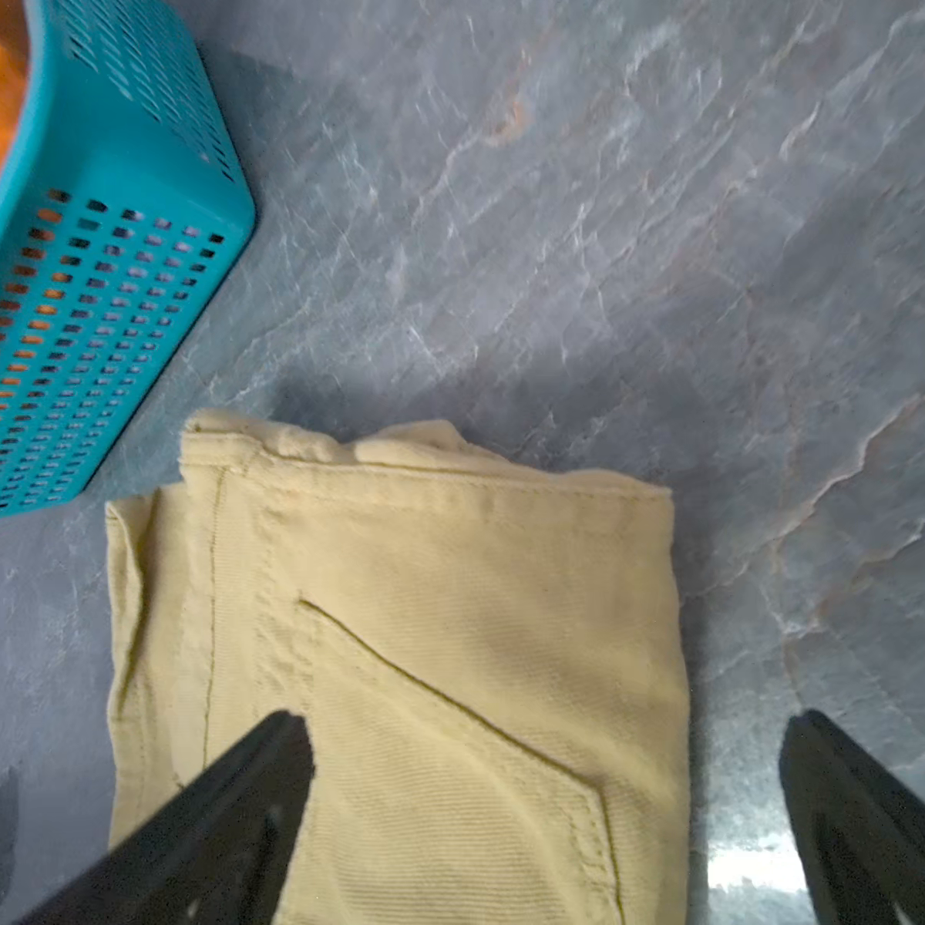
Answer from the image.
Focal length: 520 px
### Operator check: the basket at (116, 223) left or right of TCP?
Left.

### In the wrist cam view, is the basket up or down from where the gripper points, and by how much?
7.2 cm up.

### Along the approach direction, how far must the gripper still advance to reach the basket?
Approximately 19.3 cm.

